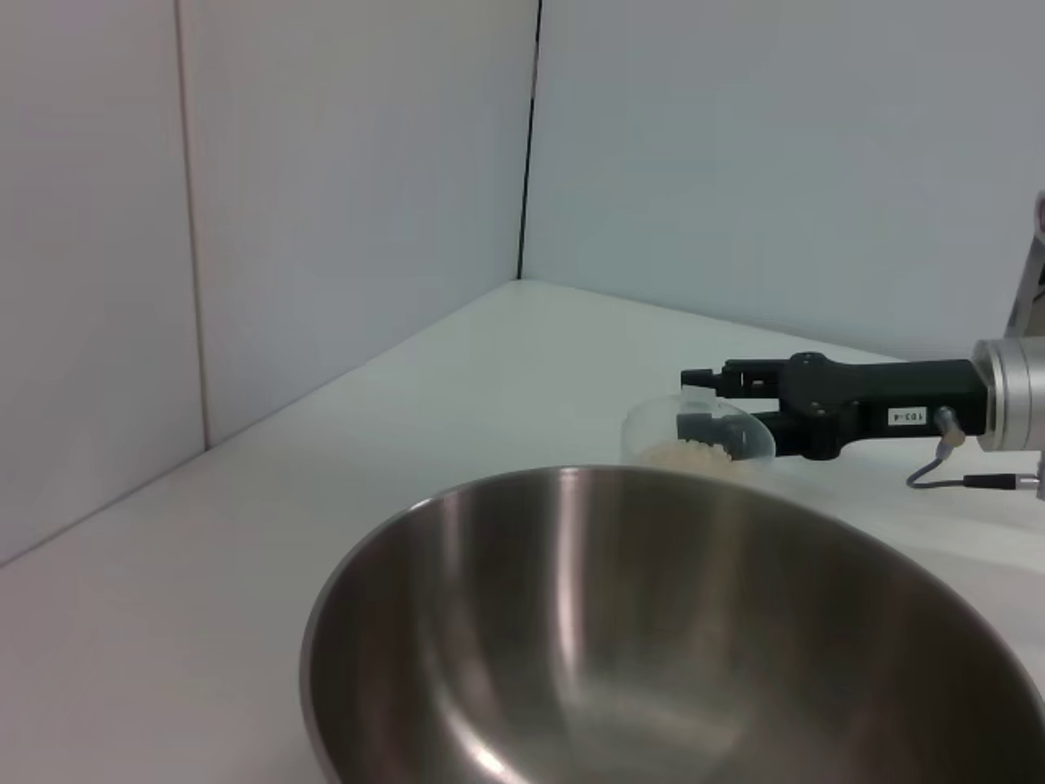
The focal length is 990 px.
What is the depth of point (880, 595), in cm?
35.7
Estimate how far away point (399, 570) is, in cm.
35.2
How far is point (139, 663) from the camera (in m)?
0.414
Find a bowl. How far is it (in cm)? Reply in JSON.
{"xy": [618, 624], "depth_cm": 40.2}
